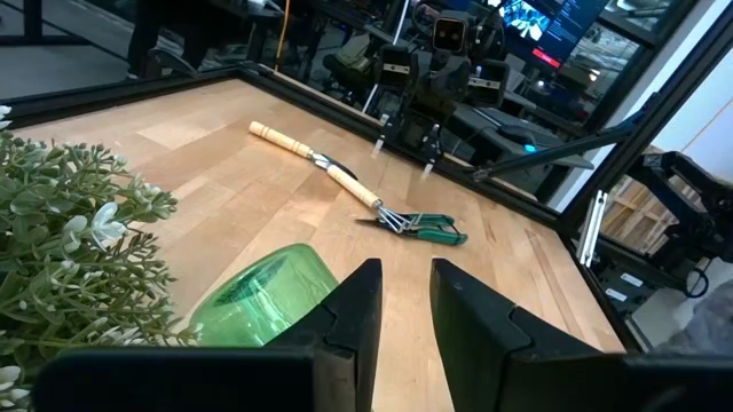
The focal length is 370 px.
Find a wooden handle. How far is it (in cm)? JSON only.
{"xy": [270, 135], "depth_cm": 55.0}
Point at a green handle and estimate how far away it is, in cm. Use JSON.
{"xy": [433, 235], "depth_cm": 49.7}
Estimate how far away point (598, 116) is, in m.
3.623
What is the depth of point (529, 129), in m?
1.249
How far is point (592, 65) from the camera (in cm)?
350.5
